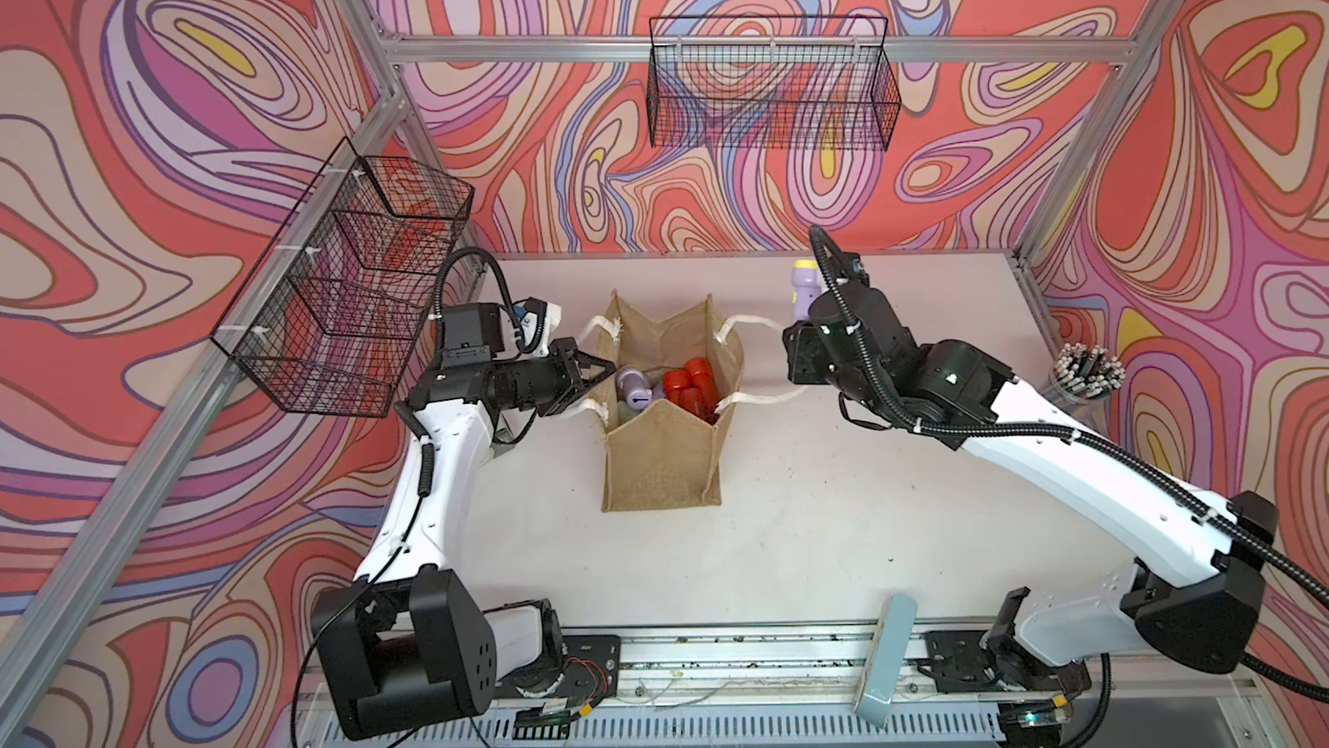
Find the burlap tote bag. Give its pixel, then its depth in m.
(671, 457), 0.813 m
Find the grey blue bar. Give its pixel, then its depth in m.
(899, 608), 0.773 m
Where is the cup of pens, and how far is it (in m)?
(1086, 370), 0.864 m
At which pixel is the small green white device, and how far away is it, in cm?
(494, 450), 91.5 cm
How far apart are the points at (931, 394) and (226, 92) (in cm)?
81.4
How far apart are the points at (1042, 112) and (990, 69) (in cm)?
13.9
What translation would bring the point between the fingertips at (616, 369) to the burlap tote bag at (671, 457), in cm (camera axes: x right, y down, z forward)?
7.3, 12.7, 2.4
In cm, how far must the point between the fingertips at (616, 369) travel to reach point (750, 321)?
20.0
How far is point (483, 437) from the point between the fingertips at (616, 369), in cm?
25.2
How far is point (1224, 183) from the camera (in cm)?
76.7
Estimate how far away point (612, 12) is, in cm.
89.1
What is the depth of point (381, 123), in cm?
88.7
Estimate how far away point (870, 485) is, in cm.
91.0
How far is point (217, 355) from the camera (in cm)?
60.8
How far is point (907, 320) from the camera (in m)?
1.12
